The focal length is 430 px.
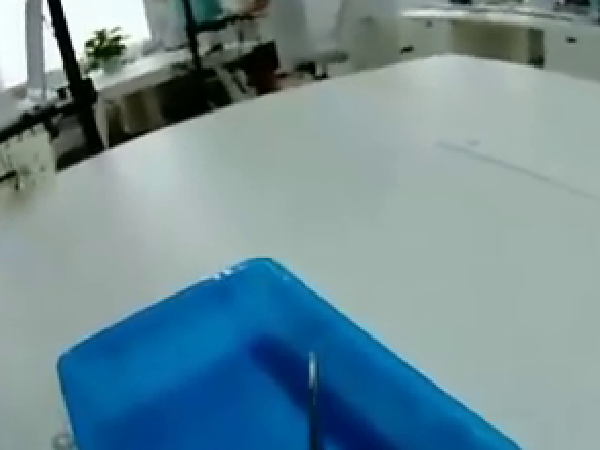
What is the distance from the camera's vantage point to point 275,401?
20.0 centimetres

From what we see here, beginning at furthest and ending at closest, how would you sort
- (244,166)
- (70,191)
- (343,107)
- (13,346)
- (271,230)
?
(343,107) > (70,191) > (244,166) > (271,230) > (13,346)

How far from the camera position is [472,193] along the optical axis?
14.36 inches

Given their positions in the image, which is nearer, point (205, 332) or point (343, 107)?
point (205, 332)

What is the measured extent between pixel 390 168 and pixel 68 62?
0.721 m

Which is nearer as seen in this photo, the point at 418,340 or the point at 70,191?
the point at 418,340

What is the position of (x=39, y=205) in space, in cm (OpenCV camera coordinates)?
(-35.8, -3.3, 52.0)

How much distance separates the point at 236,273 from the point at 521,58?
3.767 meters

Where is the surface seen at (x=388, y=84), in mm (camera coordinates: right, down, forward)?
(165, -268, 780)

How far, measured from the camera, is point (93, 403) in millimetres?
175

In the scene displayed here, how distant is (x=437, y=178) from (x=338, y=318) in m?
0.265

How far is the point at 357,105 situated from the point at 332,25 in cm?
349.6

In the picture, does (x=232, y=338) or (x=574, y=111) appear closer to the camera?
(x=232, y=338)

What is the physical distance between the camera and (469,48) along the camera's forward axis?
2.861 metres

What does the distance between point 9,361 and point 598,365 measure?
38.3 centimetres

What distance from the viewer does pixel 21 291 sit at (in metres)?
0.336

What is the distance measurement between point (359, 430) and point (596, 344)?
145 millimetres

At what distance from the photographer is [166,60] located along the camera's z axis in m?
2.208

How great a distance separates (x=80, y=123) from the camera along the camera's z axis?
0.823 meters

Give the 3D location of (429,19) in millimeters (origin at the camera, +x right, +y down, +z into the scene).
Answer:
(953, -1567, 2900)

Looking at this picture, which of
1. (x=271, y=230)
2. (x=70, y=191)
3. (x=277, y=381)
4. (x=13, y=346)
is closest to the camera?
(x=277, y=381)

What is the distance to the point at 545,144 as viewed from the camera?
449mm

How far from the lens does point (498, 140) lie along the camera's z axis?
1.555 feet
